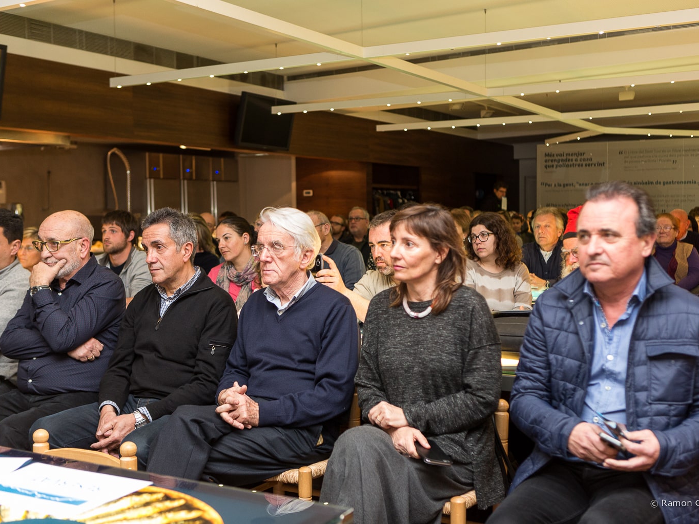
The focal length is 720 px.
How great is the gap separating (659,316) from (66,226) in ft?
8.47

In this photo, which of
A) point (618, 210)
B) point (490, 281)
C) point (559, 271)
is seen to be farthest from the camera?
point (559, 271)

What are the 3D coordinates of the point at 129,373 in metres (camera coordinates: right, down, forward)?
(-0.95, 0.48, 3.15)

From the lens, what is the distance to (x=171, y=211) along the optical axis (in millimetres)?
3252

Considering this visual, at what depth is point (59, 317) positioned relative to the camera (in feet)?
10.3

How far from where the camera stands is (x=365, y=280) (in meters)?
4.06

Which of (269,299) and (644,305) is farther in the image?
(269,299)

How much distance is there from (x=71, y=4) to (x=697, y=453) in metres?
6.92

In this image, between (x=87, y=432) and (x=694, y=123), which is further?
(x=694, y=123)

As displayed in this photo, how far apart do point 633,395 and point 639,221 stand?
1.59 ft

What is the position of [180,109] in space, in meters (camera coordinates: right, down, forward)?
(-2.15, -1.93, 9.23)

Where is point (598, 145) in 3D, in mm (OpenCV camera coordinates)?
(4634, -2166, 13469)

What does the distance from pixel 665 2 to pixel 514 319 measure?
5.48 m

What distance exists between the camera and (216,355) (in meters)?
2.93

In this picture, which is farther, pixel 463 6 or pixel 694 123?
pixel 694 123

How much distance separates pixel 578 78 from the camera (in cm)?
959

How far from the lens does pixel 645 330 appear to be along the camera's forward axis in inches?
79.2

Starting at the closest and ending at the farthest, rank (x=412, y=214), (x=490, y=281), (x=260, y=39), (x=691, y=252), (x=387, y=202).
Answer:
(x=412, y=214)
(x=490, y=281)
(x=691, y=252)
(x=260, y=39)
(x=387, y=202)

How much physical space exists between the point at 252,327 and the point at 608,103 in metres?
11.4

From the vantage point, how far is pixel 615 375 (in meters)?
2.07

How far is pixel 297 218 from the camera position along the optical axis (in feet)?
9.35

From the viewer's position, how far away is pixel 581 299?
2138mm

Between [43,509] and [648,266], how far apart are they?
1680mm
